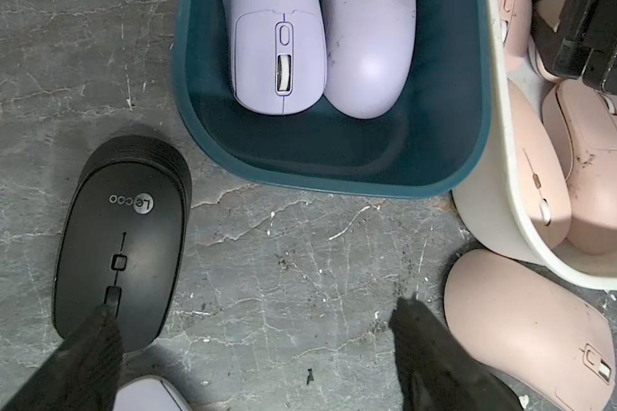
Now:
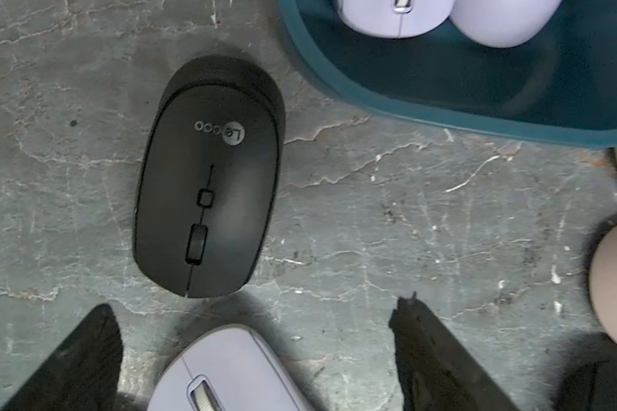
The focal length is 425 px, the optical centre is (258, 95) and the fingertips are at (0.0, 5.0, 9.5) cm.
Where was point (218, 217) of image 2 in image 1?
[130, 278]
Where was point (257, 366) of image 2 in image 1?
out of view
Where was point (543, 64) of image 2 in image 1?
[399, 129]
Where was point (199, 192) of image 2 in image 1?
[113, 257]
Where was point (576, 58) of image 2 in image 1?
[420, 124]
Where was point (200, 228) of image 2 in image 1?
[114, 289]
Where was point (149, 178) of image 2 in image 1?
[69, 248]
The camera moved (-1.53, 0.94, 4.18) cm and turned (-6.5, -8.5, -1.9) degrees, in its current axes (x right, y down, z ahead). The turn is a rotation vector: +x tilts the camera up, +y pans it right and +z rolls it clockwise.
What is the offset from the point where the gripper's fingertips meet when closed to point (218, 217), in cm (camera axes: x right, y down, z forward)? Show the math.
Same point in image 1: (130, 278)
Lens distortion: small
Without the rotation = (130, 278) rotated by (6.5, 8.5, 1.9) degrees = (195, 215)
Shift in x = 195 - 218 = -23 px
Pixels from centre = 195 - 258 = -63 px
Depth = (focal length * move right - pixels from centre * move ahead) / shift = (425 * (-1.53) - (-63) * 4.18) / (-23) = (-650.25 - (-263.34)) / (-23) = -386.91 / (-23) = 16.8 cm
Right of the camera ~ -1.6 cm
Down from the camera ~ 4.5 cm
Offset = (right, down, depth) - fingertips = (-1.6, 4.5, 16.8) - (0.0, 5.0, 9.5) = (-1.6, -0.5, 7.3) cm
If I closed now, would that point be between the fingertips? no
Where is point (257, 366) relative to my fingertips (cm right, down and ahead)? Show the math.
Same point in image 1: out of view, so can't triangulate
Estimated depth ~ 17.0 cm
Right of the camera ~ -0.1 cm
Down from the camera ~ 10.2 cm
Offset = (right, down, depth) - fingertips = (-0.1, 10.2, 17.0) - (0.0, 5.0, 9.5) = (-0.1, 5.2, 7.5) cm
If I closed now, would that point be between the fingertips? no
